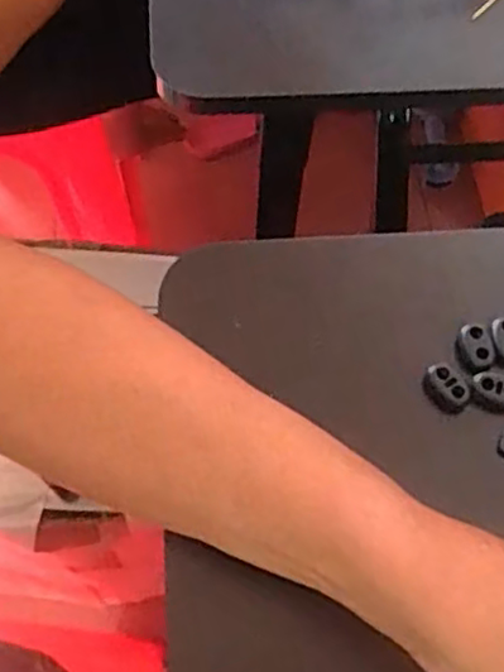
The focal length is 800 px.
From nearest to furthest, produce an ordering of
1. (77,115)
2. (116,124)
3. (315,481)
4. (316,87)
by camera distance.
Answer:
(315,481) < (316,87) < (77,115) < (116,124)

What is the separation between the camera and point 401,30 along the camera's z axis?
462mm

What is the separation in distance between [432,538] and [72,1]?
1.603 ft

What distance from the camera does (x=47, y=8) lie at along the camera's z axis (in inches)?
21.14

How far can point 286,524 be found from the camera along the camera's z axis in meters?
0.27

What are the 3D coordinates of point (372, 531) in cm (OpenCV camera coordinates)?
(3.9, 6.2, 26.0)

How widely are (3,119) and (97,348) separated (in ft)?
1.64

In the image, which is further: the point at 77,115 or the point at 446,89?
the point at 77,115

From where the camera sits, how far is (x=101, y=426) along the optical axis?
292 millimetres

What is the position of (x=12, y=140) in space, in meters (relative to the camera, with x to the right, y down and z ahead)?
(-0.259, -0.211, 0.856)

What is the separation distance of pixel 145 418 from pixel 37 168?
690 mm

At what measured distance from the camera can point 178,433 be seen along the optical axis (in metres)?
0.28

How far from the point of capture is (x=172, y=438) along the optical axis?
0.28 m

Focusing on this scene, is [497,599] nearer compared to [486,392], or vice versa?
[497,599]

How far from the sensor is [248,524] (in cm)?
28.1

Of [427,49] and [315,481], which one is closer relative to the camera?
[315,481]

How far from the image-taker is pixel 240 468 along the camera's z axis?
0.28 meters

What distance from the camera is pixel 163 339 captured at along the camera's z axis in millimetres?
302

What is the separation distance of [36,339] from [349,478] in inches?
4.79

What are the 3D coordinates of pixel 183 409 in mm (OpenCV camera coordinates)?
(-24, 26, 285)

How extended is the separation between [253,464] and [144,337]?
0.06 meters

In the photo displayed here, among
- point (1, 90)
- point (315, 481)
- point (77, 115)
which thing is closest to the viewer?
point (315, 481)

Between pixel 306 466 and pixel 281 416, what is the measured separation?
22mm
